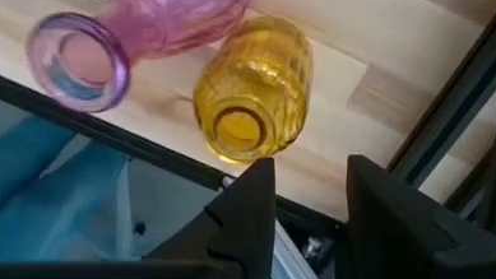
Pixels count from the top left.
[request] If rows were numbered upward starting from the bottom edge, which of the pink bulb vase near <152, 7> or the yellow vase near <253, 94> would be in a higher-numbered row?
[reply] the pink bulb vase
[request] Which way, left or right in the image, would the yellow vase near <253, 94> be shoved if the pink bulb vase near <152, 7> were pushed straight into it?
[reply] right
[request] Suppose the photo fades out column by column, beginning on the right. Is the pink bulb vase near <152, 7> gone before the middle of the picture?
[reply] no
